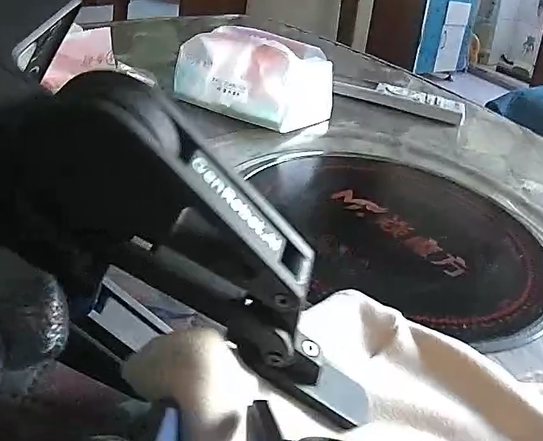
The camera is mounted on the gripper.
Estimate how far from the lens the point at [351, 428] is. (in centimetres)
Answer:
20.3
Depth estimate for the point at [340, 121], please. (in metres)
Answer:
0.562
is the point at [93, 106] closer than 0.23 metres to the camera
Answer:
yes
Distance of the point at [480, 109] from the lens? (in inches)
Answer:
26.8
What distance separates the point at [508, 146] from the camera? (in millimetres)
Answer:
586
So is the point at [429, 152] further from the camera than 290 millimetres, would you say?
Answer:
yes
